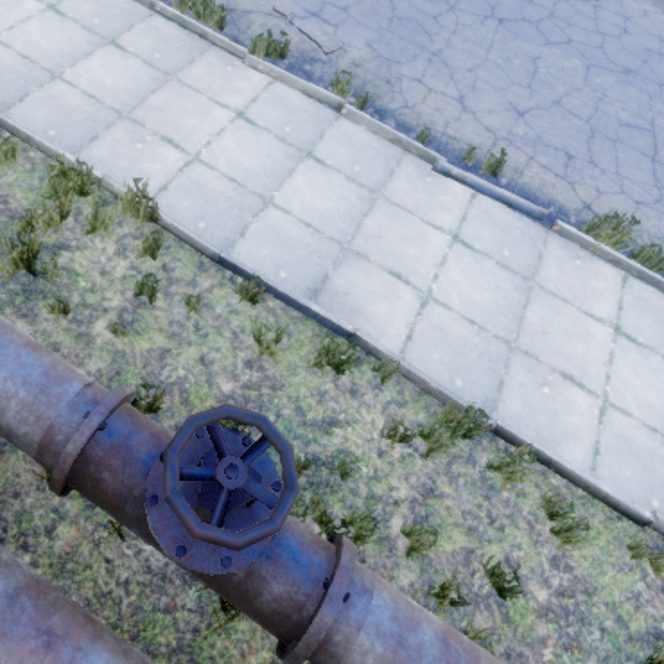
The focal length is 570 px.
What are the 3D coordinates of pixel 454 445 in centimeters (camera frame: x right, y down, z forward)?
(99, 93, 532)

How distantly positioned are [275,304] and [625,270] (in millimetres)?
4537

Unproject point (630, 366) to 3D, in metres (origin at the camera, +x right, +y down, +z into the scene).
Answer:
(3.10, 0.31, 6.84)

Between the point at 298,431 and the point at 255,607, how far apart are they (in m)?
1.92

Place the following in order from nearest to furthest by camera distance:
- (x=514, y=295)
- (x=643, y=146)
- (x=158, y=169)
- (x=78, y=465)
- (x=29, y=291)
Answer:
(x=78, y=465) → (x=29, y=291) → (x=158, y=169) → (x=514, y=295) → (x=643, y=146)

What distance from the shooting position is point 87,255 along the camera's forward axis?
17.0 feet

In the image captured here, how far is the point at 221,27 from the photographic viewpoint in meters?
7.46

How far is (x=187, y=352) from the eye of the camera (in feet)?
16.7

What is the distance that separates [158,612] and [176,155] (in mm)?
4468

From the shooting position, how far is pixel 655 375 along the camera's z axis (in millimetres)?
6901

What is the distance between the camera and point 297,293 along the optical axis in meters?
5.81

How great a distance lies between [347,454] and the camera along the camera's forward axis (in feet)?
17.0

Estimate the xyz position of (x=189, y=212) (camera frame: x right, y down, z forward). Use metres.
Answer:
(-1.52, -1.27, 5.83)

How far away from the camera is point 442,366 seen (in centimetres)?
599

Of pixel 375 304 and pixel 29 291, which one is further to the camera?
pixel 375 304

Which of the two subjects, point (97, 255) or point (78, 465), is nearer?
point (78, 465)

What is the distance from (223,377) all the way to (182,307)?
786 millimetres

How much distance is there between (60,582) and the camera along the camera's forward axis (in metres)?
3.96

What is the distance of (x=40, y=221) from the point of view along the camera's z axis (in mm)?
5158

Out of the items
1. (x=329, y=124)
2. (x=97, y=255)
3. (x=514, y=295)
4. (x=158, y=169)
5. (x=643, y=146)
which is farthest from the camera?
(x=643, y=146)

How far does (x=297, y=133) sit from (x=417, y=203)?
5.60ft

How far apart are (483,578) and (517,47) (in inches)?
330

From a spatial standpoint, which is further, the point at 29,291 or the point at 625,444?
the point at 625,444
